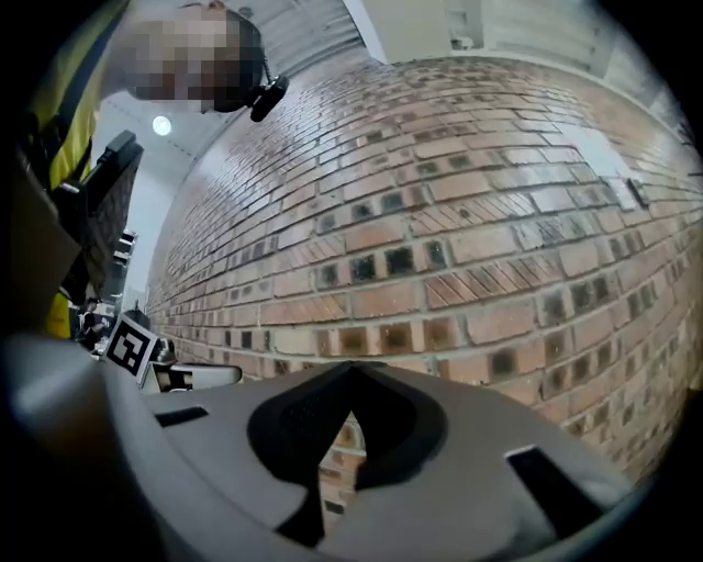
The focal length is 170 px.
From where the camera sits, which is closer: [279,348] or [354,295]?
[354,295]

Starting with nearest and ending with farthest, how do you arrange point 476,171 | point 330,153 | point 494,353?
point 494,353 → point 476,171 → point 330,153

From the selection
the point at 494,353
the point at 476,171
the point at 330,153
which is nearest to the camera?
the point at 494,353

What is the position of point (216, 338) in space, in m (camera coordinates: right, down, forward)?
(-0.446, 0.197, 0.437)

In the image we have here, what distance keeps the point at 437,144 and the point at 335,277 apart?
0.379m

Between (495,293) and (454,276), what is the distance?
0.229 feet

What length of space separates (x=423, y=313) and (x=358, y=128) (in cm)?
54.3

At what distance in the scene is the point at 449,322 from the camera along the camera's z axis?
0.724 feet

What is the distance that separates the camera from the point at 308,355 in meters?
0.296

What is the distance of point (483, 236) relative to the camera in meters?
0.225

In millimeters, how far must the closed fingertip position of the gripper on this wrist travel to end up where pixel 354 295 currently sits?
183

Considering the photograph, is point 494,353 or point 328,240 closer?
point 494,353

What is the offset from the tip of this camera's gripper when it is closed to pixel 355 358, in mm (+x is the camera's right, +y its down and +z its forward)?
(11, 81, 155)

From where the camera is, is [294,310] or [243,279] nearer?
[294,310]

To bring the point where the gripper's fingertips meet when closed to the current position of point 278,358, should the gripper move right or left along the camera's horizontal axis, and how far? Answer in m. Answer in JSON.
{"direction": "left", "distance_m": 0.154}

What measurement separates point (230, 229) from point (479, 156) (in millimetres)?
804

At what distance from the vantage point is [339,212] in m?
0.345

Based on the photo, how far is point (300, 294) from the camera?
33.4 cm

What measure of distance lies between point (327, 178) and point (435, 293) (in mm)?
373

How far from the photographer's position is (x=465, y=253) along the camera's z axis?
9.14 inches

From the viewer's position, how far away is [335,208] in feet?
1.162

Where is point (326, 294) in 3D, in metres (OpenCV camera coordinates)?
(-0.050, 0.031, 0.309)

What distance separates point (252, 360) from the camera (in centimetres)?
35.2

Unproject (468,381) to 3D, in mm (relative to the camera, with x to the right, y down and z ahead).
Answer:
(167, 149, 189)

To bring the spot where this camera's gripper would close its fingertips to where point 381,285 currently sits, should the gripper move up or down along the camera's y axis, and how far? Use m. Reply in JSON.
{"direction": "up", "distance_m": 0.041}

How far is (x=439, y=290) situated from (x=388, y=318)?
0.092 meters

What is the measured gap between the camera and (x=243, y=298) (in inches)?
16.26
